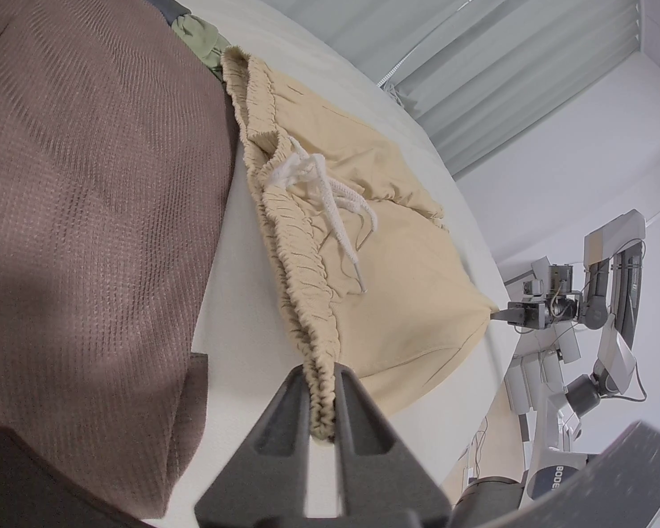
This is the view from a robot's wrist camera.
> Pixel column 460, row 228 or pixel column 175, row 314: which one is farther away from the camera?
Pixel column 460, row 228
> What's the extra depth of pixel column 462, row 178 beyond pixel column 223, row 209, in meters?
~1.843 m
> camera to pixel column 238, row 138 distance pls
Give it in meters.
~0.178 m
